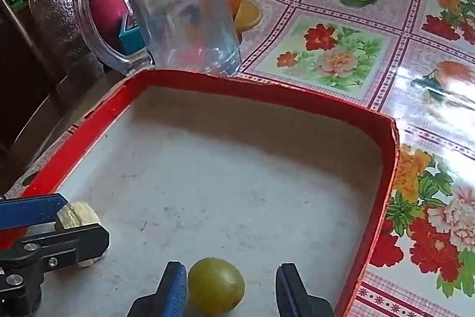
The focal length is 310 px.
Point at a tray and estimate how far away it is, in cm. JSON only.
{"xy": [190, 168], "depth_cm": 20.3}
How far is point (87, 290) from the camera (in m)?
0.166
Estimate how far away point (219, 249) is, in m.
0.166
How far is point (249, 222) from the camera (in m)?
0.172
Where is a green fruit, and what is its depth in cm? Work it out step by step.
Pixel: (216, 286)
Edges: (192, 266), (237, 303)
Span in pixels = √((237 − 192)² + (303 − 266)²) = 58 px
Actual span ≈ 2.7 cm
Distance = focal length × actual span ÷ span in pixels = 310 × 2.7 ÷ 58 = 14.4 cm
